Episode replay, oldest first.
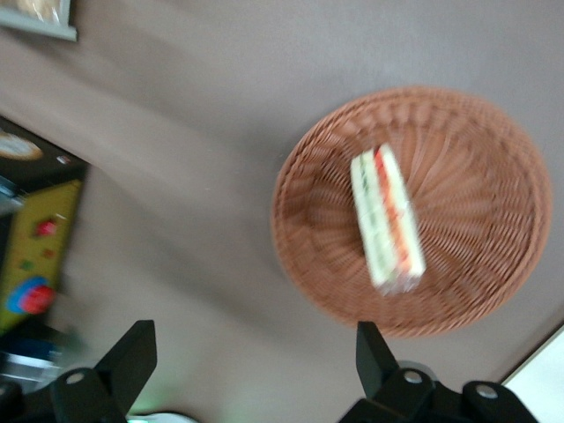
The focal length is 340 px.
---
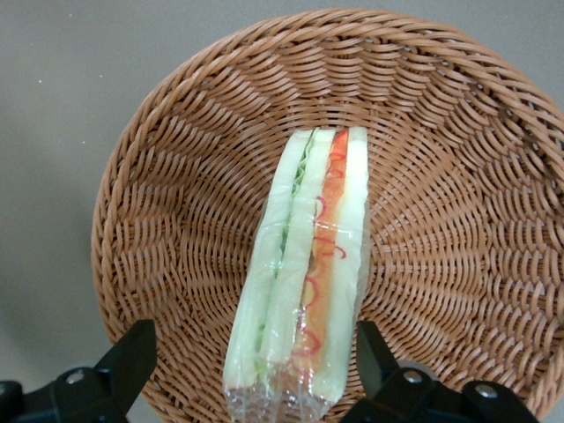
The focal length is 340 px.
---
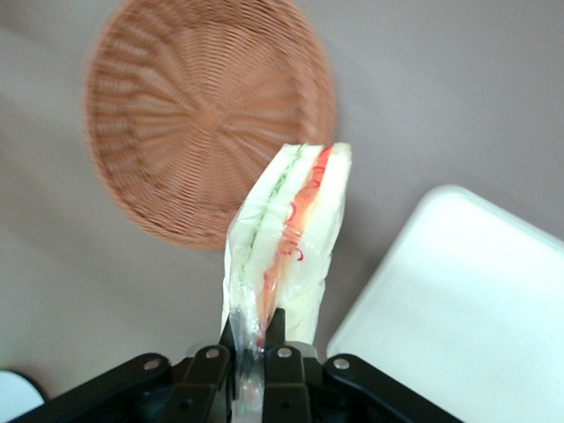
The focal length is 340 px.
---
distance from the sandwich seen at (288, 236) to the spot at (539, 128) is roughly 33.3 centimetres
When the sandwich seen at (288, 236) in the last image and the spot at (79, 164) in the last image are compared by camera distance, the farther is the spot at (79, 164) in the last image.
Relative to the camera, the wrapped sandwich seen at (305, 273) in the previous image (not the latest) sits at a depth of 14.7 centimetres.
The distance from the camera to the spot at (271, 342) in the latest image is 12.6 centimetres.
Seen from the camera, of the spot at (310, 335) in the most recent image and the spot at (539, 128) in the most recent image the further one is the spot at (539, 128) in the most recent image.
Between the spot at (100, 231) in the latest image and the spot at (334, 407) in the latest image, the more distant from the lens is the spot at (100, 231) in the latest image.
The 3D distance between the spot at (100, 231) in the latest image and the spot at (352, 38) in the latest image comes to 41.3 centimetres.
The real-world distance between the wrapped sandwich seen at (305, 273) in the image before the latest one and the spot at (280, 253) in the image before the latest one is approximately 1.5 centimetres.
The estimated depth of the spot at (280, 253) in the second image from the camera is 15.4 centimetres.
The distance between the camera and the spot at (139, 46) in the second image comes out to 24.1 centimetres.
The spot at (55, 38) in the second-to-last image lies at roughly 24.6 centimetres from the camera.
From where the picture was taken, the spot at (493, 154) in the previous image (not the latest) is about 19.9 centimetres away.
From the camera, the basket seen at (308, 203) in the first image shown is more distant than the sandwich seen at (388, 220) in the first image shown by 9.2 centimetres.
